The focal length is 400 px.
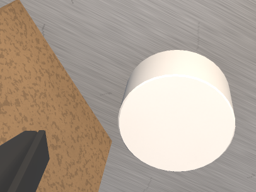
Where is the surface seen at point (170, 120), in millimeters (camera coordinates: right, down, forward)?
(19, 11, 176)

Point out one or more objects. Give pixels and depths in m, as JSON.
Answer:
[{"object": "box", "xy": [11, 98], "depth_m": 0.154}, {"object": "cylinder", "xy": [176, 112], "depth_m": 0.173}]

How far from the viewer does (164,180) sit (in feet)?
0.750

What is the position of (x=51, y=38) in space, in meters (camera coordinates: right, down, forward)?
(-0.036, -0.027, 0.192)

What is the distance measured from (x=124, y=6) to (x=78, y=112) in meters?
0.056

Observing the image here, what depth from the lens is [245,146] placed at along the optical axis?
0.210 meters

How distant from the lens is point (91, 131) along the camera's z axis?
0.201m

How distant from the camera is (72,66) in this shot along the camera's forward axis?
198 millimetres

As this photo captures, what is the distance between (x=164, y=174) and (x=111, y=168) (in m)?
0.030

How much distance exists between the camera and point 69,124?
18.5cm

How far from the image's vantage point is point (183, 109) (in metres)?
0.172

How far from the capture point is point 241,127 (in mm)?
204

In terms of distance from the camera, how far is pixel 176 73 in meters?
0.165
